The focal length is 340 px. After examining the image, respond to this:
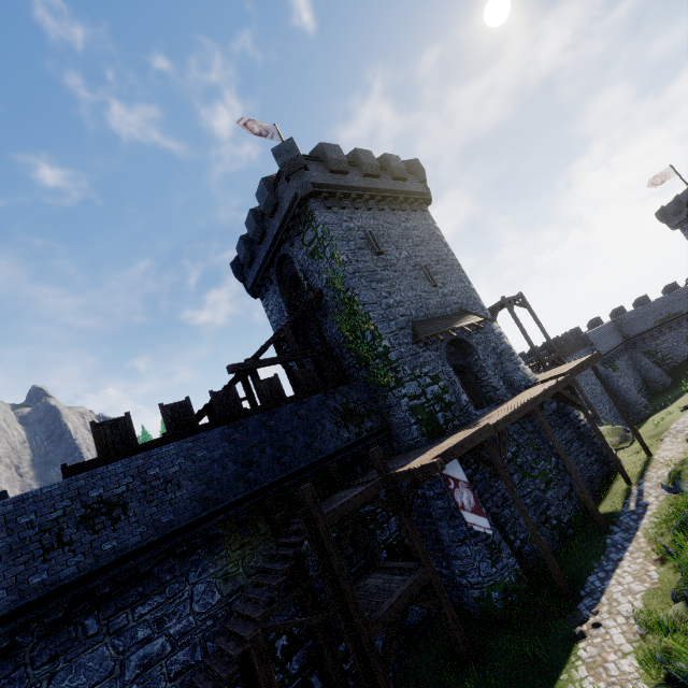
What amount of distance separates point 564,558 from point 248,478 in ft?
41.7

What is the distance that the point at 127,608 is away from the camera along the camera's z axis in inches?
377

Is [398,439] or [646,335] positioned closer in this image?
[398,439]

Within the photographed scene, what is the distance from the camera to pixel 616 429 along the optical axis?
79.7 feet

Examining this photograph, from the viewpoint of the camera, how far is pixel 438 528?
13914 millimetres

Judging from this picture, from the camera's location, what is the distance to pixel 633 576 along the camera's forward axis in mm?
10992

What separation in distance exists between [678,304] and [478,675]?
151ft

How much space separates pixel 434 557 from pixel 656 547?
7555 mm

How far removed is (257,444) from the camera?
43.0 ft

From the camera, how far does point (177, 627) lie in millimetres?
9977

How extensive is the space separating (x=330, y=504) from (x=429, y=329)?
990 cm

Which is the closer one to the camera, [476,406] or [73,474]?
[73,474]

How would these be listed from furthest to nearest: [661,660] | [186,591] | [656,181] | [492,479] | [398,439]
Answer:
[656,181] > [398,439] > [492,479] > [186,591] > [661,660]

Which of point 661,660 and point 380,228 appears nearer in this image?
point 661,660

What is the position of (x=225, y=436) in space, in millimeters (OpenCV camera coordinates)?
(-4346, 3402, 12586)

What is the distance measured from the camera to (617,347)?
37.2 meters

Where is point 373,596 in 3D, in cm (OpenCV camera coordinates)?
(95, 814, 1111)

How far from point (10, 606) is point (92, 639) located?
7.13 ft

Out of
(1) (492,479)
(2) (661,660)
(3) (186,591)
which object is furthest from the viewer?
(1) (492,479)

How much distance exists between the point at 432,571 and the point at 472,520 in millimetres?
2110

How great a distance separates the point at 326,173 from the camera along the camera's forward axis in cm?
1922

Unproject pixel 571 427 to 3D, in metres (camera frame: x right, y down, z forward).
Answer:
(12.84, 4.70, 19.42)

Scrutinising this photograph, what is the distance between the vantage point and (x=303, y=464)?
13.7 m
